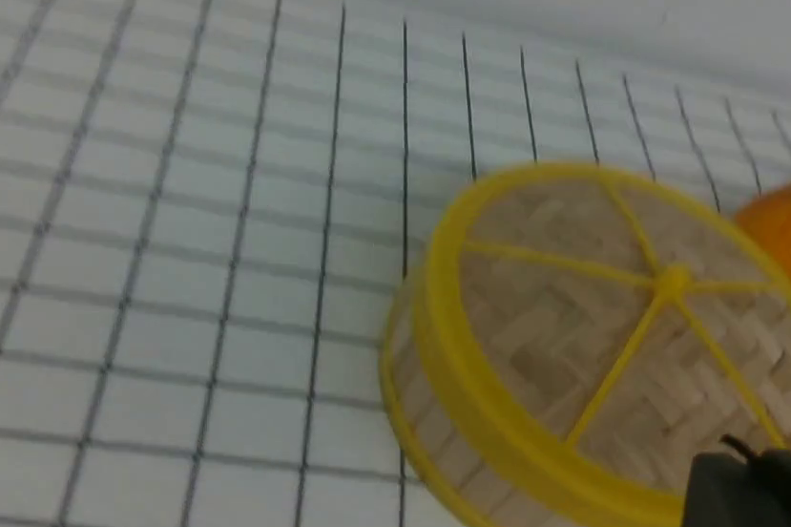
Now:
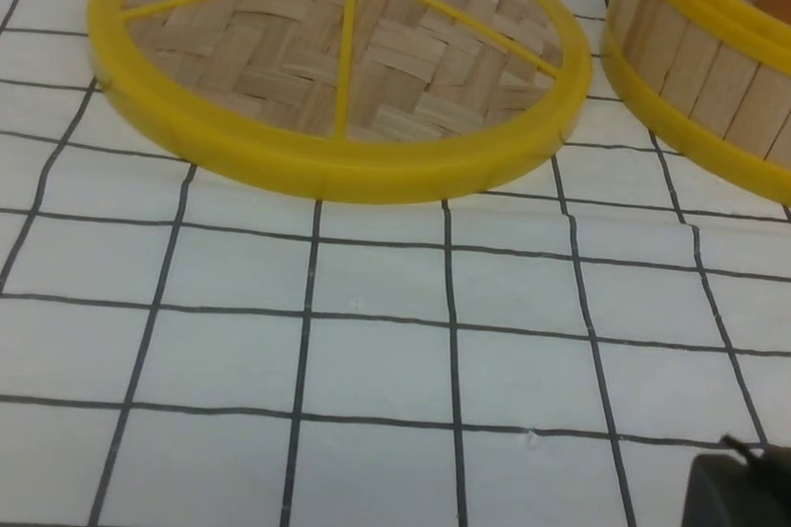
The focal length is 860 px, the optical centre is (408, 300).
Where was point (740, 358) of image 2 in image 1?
out of view
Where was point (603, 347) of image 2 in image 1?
out of view
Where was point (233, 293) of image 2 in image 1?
out of view
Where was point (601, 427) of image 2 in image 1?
out of view
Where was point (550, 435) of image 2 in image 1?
out of view
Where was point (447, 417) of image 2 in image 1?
out of view
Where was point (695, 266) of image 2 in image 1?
out of view
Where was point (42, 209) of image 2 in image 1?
out of view
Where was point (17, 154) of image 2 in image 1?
out of view
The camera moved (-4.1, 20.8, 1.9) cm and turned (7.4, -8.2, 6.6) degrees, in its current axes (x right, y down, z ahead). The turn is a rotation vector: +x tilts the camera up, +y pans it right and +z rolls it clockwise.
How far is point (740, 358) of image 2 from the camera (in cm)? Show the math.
Same point in image 1: out of view, so can't triangulate
Depth by eye ≈ 29.7 cm
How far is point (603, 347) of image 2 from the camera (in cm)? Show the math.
Same point in image 1: out of view, so can't triangulate
Depth by eye ≈ 29.2 cm
